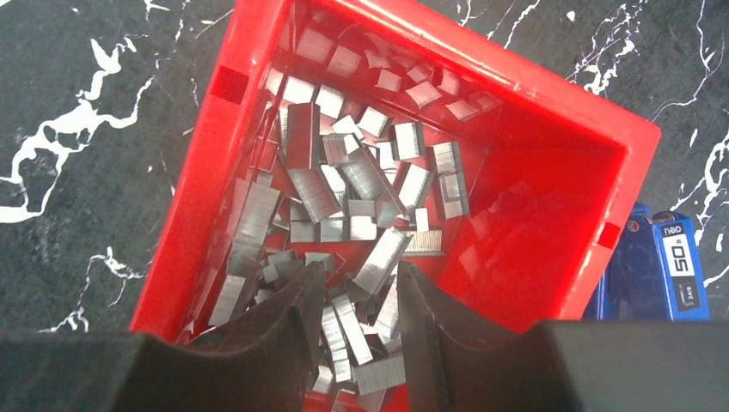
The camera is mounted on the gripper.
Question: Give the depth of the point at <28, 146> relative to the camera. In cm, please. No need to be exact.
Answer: Depth: 14 cm.

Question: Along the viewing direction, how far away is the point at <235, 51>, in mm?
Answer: Estimated at 81 mm.

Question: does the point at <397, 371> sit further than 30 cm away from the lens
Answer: no

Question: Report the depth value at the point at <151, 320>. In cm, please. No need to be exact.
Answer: The point at <151, 320> sits about 9 cm away.

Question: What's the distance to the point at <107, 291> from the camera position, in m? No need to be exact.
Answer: Maybe 0.16 m.

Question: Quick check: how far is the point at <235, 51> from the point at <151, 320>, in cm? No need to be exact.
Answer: Around 7 cm.

